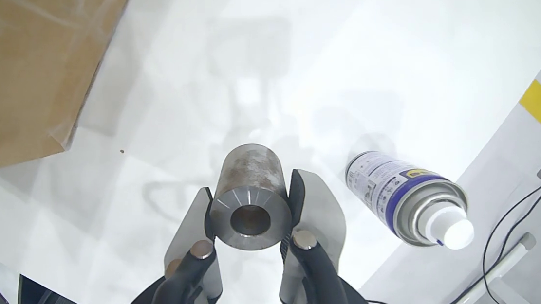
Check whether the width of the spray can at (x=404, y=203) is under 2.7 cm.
nope
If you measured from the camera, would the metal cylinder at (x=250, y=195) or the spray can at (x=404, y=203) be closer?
the metal cylinder
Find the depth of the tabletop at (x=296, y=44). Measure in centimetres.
19.1 cm
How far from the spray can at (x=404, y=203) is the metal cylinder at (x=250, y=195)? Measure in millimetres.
101 mm
